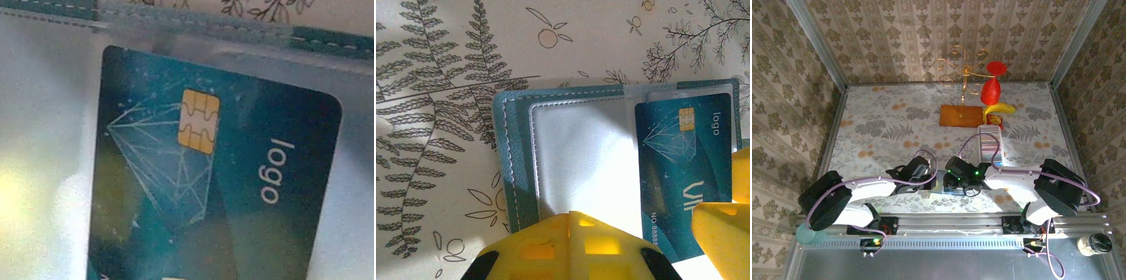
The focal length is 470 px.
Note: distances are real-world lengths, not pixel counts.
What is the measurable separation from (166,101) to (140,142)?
0.01m

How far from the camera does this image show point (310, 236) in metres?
0.08

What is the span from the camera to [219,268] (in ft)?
0.30

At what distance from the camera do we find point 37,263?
129 millimetres

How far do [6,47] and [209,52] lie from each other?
5.5cm

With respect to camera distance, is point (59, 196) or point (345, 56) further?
point (59, 196)

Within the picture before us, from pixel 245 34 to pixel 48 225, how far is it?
0.07m

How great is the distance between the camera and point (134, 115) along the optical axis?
9.7cm

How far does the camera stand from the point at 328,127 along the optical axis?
0.248 feet

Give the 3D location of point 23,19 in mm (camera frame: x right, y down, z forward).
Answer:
(-42, -31, 115)

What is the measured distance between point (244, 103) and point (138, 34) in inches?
1.38

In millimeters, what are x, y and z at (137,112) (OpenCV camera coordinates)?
(-10, -6, 96)

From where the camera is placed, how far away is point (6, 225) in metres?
0.13

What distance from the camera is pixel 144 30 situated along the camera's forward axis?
0.340ft

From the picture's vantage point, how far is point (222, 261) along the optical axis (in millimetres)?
90

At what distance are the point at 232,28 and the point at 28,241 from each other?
8.1 centimetres

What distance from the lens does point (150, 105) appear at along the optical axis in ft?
0.31

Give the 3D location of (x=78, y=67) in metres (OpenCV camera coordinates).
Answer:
(-0.026, -0.018, 0.110)

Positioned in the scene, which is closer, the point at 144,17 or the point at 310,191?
the point at 310,191

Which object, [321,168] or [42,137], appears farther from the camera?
[42,137]

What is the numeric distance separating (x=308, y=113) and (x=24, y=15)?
0.08 m
